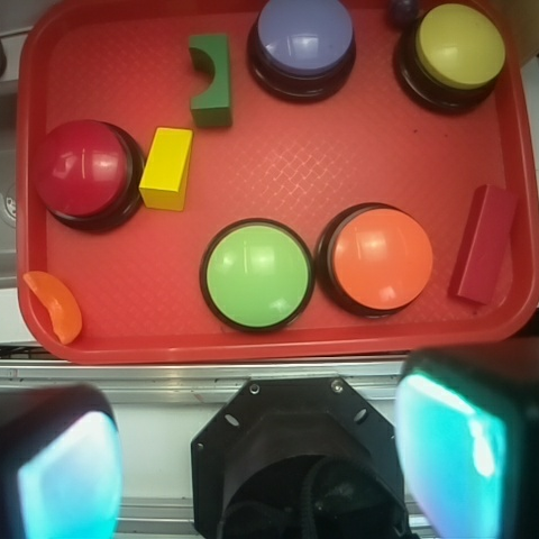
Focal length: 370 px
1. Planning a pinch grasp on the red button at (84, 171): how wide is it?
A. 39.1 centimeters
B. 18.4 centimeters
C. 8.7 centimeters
C
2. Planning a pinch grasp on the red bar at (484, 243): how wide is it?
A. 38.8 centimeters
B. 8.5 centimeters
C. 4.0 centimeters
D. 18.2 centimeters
C
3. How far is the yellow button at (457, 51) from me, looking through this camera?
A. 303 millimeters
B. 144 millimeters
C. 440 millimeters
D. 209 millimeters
A
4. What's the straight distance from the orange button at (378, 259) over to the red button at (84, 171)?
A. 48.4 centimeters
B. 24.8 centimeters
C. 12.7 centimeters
B
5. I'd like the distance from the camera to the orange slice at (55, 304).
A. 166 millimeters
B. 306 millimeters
B
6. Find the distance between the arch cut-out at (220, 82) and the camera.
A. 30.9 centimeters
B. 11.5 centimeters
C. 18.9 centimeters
A
